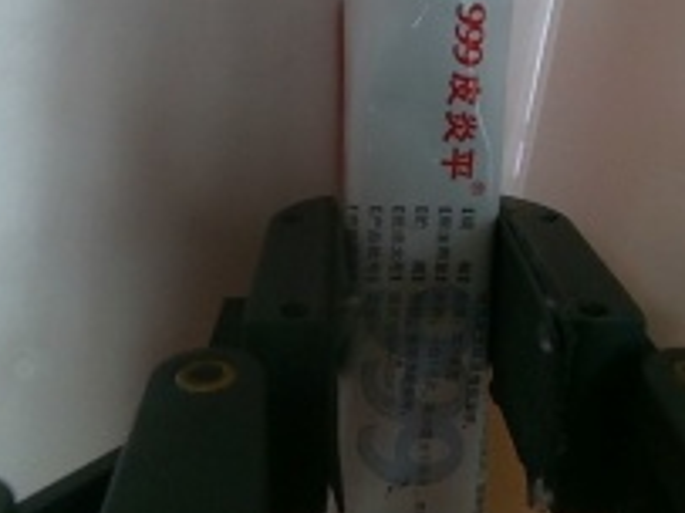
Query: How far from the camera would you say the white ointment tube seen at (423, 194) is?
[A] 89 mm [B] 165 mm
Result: [A] 89 mm
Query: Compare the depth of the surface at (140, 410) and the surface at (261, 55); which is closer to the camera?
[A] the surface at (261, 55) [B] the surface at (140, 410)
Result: [B] the surface at (140, 410)
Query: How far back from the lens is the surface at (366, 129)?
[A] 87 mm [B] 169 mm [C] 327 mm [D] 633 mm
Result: [A] 87 mm
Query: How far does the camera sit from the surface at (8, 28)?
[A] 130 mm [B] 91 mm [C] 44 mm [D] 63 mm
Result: [B] 91 mm
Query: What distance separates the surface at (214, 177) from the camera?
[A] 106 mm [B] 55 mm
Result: [A] 106 mm
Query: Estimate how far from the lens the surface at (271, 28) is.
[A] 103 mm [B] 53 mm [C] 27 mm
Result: [A] 103 mm
